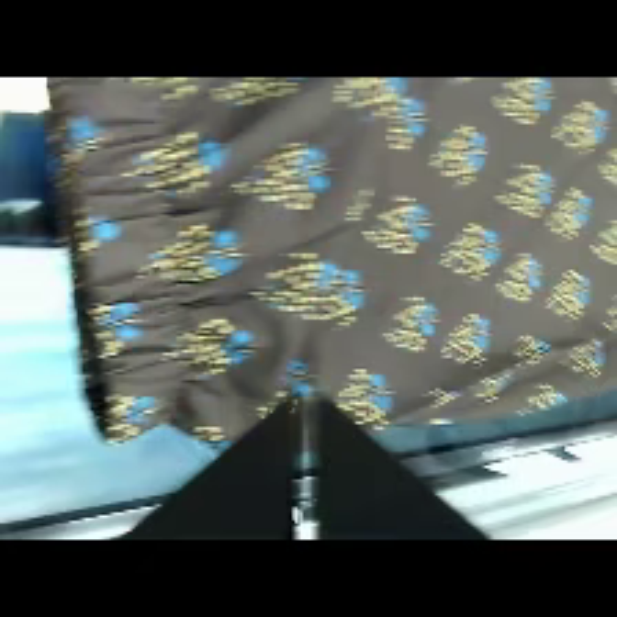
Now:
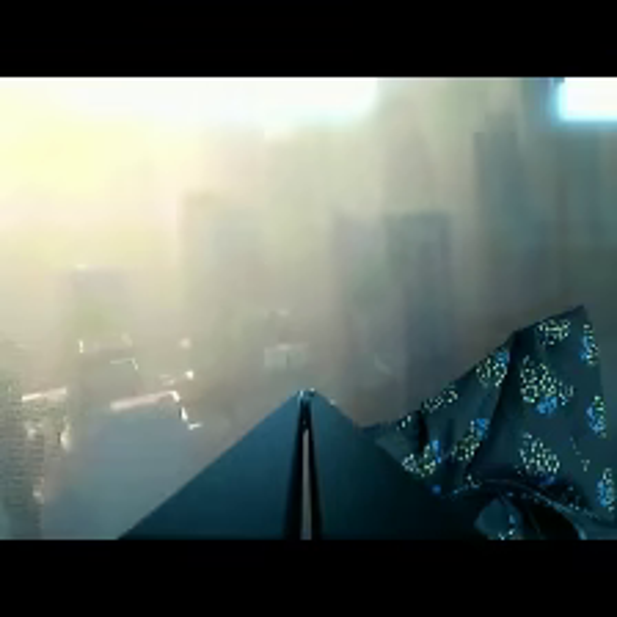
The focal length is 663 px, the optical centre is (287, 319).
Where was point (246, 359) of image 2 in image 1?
out of view
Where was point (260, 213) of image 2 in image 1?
out of view
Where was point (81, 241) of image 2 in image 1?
out of view
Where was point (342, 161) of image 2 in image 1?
out of view
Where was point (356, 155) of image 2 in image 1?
out of view
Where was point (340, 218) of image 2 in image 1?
out of view
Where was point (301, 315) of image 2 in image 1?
out of view
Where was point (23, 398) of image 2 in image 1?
out of view
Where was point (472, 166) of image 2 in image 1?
out of view
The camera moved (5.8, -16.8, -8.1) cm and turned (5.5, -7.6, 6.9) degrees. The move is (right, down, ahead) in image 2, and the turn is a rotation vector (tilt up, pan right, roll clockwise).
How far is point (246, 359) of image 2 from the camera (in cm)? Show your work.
In image 1: out of view, so can't triangulate
Depth ~ 38.9 cm
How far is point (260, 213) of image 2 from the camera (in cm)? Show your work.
In image 1: out of view, so can't triangulate
Depth ~ 38.2 cm
